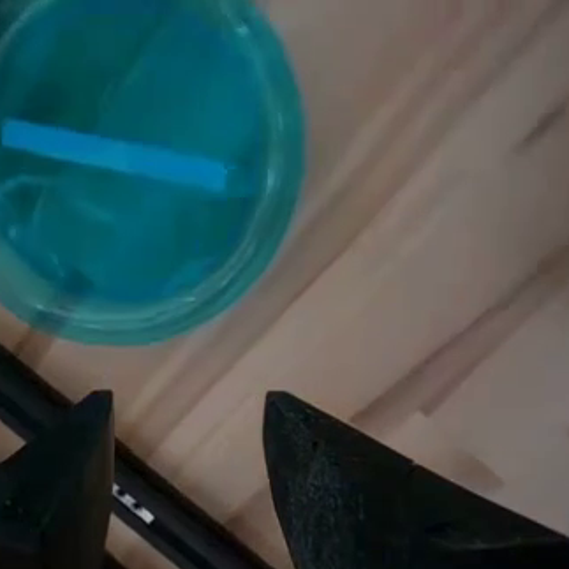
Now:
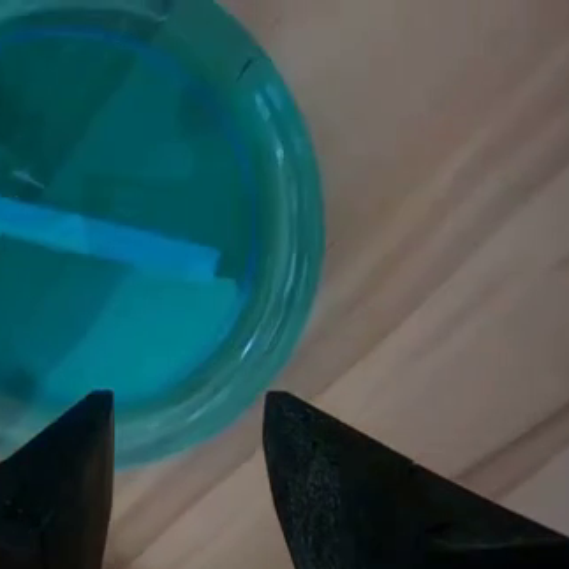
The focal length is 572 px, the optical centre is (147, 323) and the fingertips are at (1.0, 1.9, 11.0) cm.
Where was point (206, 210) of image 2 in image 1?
[218, 132]
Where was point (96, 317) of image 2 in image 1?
[135, 223]
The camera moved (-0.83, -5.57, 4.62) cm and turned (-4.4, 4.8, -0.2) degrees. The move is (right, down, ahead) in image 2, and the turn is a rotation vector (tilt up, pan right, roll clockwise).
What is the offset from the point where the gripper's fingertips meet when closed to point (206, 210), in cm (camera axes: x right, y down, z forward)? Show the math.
Match in image 1: (218, 132)
Lens distortion: small
Without the rotation = (218, 132) rotated by (4.4, -4.8, 0.2) degrees = (172, 83)
Shift in y = 83 - 210 = -127 px
Pixels from centre = 83 - 323 = -240 px
Depth = (focal length * move down - pixels from centre * move ahead) / shift = (572 * (-5.57) - (-240) * 4.62) / (-127) = (-3186.04 - (-1108.8)) / (-127) = -2077.24 / (-127) = 16.4 cm
Right of the camera = (x - centre x) * depth / focal length = (206 - 147) * 16.4 / 572 = 1.7 cm
Down from the camera = (y - centre y) * depth / focal length = (210 - 323) * 16.4 / 572 = -3.2 cm
Offset = (right, down, depth) - fingertips = (1.7, -3.2, 16.4) - (1.0, 1.9, 11.0) = (0.7, -5.1, 5.4) cm
Between the fingers? no
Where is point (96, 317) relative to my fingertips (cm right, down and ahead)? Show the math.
Match in image 1: (135, 223)
Lens distortion: small
Without the rotation = (135, 223) rotated by (4.4, -4.8, 0.2) degrees = (87, 176)
Shift in y = 176 - 317 = -141 px
Pixels from centre = 176 - 323 = -147 px
Depth = (focal length * move down - pixels from centre * move ahead) / shift = (572 * (-5.57) - (-147) * 4.62) / (-141) = (-3186.04 - (-679.14)) / (-141) = -2506.9 / (-141) = 17.8 cm
Right of the camera = (x - centre x) * depth / focal length = (96 - 147) * 17.8 / 572 = -1.6 cm
Down from the camera = (y - centre y) * depth / focal length = (317 - 323) * 17.8 / 572 = -0.2 cm
Offset = (right, down, depth) - fingertips = (-1.6, -0.2, 17.8) - (1.0, 1.9, 11.0) = (-2.6, -2.1, 6.8) cm
Between the fingers? no
